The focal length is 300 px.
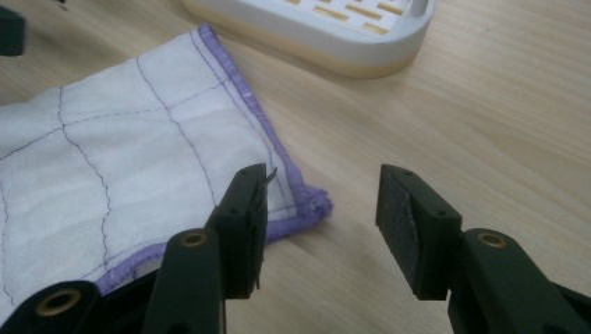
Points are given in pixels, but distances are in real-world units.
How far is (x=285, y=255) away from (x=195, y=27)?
0.508 feet

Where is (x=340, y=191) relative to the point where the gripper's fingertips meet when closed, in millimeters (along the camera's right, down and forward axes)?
(13, 5, 29)

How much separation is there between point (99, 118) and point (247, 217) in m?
0.140

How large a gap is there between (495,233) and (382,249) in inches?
2.56

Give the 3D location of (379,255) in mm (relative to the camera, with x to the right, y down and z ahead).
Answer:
(36, 38, 129)

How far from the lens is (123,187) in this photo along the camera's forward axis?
148mm

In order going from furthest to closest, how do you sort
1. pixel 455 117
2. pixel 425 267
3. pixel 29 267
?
pixel 455 117 → pixel 29 267 → pixel 425 267

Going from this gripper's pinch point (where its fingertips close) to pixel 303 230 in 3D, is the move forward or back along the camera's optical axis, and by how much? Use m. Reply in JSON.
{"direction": "forward", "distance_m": 0.022}

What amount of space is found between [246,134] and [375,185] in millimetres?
67

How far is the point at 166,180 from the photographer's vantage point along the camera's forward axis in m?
0.147

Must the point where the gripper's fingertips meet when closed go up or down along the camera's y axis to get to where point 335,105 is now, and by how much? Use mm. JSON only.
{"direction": "up", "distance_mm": 40}

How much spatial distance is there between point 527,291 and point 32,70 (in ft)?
0.847

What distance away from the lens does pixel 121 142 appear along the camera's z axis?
0.157 m

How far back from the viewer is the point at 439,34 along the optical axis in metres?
0.177

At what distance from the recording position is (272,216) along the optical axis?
0.133 meters

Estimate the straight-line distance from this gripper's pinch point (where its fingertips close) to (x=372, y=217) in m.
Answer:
0.039

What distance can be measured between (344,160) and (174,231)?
3.25 inches

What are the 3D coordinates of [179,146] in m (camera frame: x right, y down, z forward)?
(-0.058, -0.010, 0.152)

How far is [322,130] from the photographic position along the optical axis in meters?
0.156

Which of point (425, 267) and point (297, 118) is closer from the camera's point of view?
point (425, 267)

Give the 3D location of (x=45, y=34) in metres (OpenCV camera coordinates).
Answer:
(-0.166, -0.089, 0.200)

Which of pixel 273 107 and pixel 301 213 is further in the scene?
pixel 273 107

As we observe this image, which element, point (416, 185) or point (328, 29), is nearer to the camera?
point (416, 185)

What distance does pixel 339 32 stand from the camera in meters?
0.151

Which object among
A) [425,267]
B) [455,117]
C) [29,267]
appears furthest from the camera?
[455,117]

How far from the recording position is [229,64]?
0.542 ft

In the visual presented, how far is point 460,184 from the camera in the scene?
0.139 m
